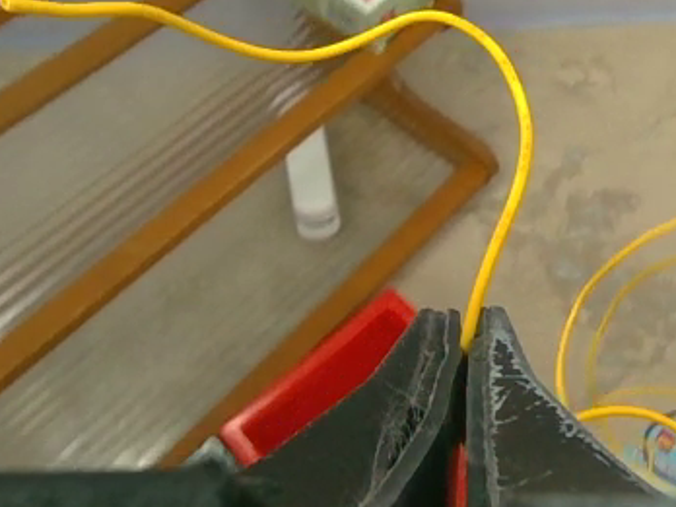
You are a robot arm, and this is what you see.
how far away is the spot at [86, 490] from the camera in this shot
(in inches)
1.4 inches
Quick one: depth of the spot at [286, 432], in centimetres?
48.0 centimetres
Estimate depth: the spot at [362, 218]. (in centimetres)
61.7 centimetres
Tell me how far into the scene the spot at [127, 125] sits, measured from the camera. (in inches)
26.0 inches
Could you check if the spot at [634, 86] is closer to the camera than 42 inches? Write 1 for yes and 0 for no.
1
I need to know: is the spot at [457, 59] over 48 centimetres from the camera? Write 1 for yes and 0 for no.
1
